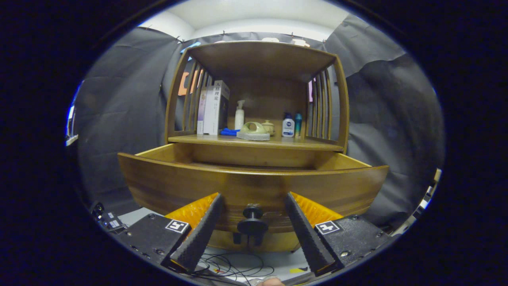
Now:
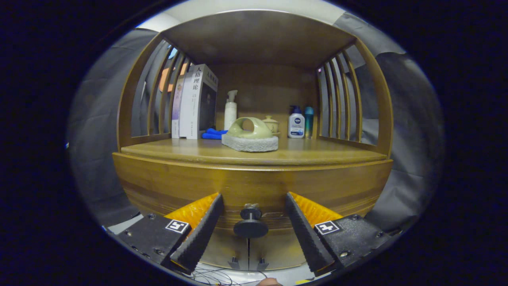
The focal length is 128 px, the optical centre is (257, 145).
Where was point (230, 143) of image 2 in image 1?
[243, 137]
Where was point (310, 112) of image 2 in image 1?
[299, 118]
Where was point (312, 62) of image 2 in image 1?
[302, 78]
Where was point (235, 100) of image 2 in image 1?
[243, 107]
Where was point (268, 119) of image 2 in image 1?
[267, 122]
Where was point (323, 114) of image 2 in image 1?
[309, 119]
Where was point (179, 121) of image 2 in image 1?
[203, 122]
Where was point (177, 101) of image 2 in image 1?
[202, 107]
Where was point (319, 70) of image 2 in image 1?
[308, 84]
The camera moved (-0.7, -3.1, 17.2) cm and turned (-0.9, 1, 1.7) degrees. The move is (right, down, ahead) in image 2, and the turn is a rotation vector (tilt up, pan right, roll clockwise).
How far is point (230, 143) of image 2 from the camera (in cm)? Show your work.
In image 1: (243, 137)
Lens distortion: small
With the camera's turn undone = (243, 137) rotated by (0.9, -1, -1.7) degrees = (240, 135)
Disparity in x = 240 - 230 = 10 px
Pixels from centre = 240 - 257 = -17 px
Depth = (focal length * move right - pixels from centre * move ahead) / disparity = (128 * (-0.7) - (-17) * 17.2) / 10 = (-89.6 - (-292.4)) / 10 = 202.8 / 10 = 20.3 cm
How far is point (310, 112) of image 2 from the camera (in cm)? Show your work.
In image 1: (299, 118)
Lens distortion: too large to triangulate
Depth by eye: about 45.1 cm
